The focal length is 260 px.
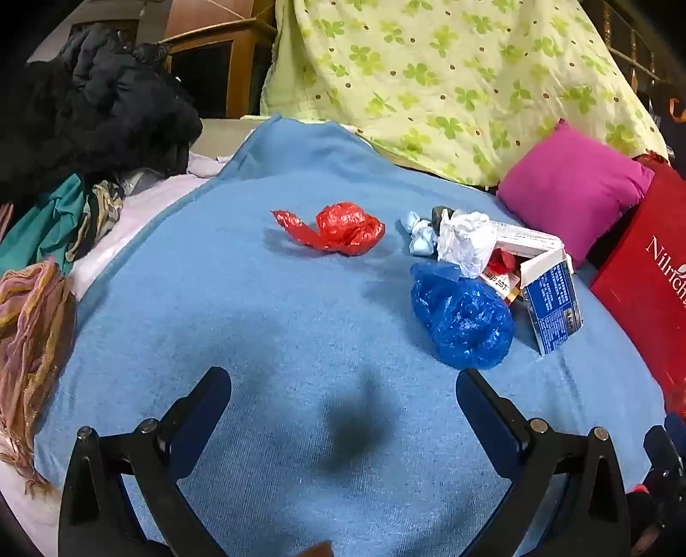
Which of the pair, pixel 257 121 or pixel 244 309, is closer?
pixel 244 309

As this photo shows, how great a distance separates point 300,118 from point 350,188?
1.992 feet

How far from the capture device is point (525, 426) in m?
0.061

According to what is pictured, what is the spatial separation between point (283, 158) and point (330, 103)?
0.469 meters

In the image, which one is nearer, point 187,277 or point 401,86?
point 187,277

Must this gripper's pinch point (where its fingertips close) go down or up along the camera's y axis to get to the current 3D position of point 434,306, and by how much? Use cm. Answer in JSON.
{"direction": "up", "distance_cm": 2.5}

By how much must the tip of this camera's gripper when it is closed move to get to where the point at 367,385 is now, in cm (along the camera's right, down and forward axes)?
(1.8, 3.1, 5.0)

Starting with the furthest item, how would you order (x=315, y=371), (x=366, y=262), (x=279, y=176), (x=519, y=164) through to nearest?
(x=519, y=164) → (x=279, y=176) → (x=366, y=262) → (x=315, y=371)

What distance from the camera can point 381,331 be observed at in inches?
8.57

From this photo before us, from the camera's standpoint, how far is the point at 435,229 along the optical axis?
0.303 m

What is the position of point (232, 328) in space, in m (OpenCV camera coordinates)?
(-0.088, 0.028, 0.196)

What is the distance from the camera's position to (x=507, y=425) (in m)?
0.064

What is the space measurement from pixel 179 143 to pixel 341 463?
65.0cm

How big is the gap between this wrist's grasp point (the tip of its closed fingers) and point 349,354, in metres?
0.068

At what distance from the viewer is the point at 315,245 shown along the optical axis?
0.263 metres

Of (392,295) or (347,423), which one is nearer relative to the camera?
(347,423)

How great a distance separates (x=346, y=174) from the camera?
498 millimetres

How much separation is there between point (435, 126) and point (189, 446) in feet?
3.237

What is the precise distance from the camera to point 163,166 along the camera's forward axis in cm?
41.6

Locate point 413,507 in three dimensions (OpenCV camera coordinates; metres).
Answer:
(0.044, 0.133, 0.120)

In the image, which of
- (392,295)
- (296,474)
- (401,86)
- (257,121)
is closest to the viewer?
(296,474)

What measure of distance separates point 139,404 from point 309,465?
5.01 inches

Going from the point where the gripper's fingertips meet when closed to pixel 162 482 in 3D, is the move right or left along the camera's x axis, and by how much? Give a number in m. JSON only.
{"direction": "left", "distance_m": 0.045}

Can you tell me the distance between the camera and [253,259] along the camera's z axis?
0.857 feet

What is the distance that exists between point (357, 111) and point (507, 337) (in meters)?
0.790

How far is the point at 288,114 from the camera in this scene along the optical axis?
80.4 cm

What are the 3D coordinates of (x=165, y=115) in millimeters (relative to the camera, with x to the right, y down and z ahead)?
(-302, -306, 292)
